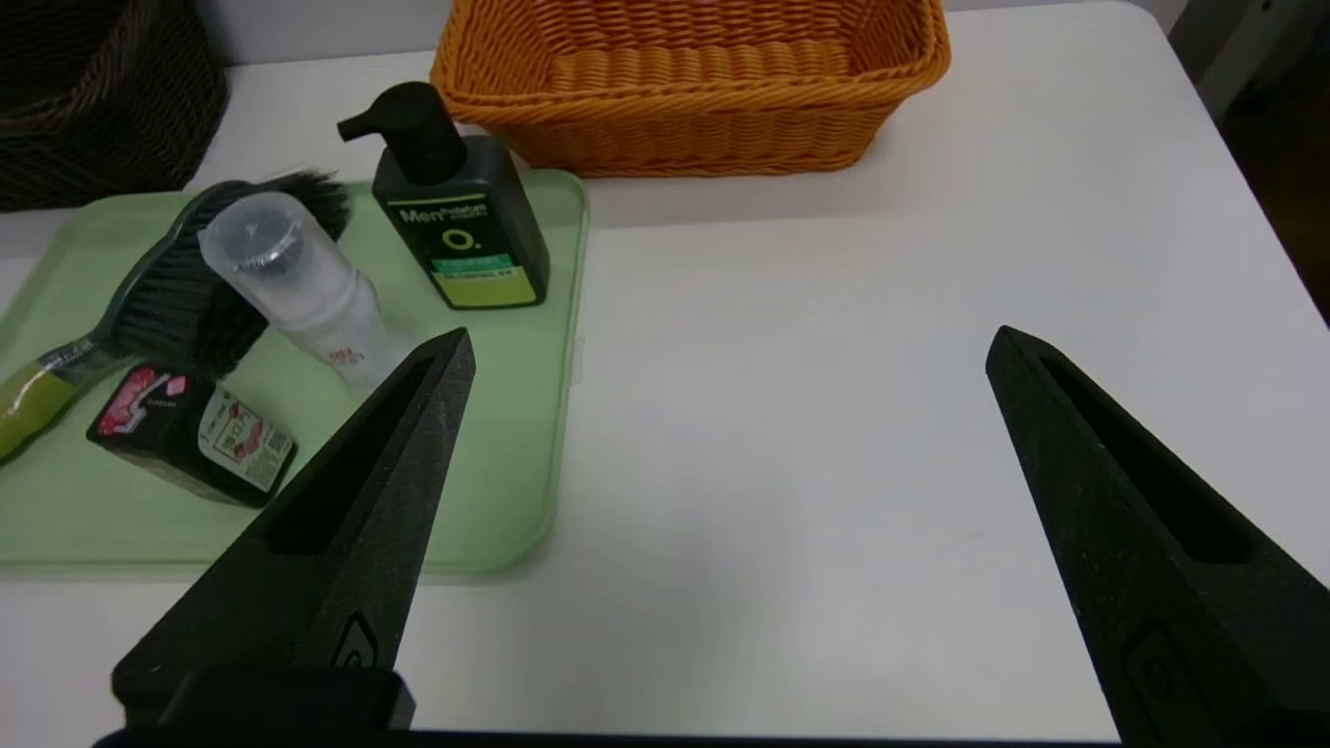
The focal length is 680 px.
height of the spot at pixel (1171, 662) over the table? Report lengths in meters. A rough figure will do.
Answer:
0.24
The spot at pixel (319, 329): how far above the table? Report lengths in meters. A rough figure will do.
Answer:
0.11
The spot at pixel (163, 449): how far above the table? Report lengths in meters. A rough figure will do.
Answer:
0.08
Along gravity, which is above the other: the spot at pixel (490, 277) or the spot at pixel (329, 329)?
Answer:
spot at pixel (329, 329)
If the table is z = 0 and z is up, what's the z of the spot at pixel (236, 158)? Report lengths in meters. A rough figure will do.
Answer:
0.00
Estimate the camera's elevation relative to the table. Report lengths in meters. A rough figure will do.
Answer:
0.32
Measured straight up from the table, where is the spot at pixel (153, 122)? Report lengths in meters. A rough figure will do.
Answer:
0.05
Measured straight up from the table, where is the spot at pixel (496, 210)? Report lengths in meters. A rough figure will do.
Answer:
0.09
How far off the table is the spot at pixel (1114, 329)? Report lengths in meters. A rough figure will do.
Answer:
0.00
